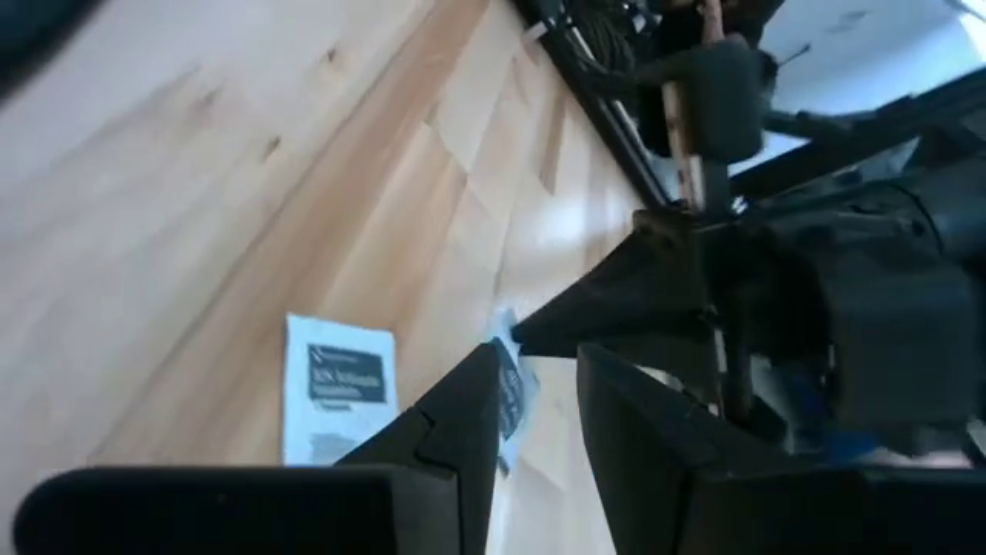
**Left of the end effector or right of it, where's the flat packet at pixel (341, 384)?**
Left.

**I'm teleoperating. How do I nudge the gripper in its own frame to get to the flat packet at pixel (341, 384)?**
Left by 69 mm, then down by 45 mm, then forward by 67 mm.

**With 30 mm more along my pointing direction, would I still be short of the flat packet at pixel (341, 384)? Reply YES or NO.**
YES.

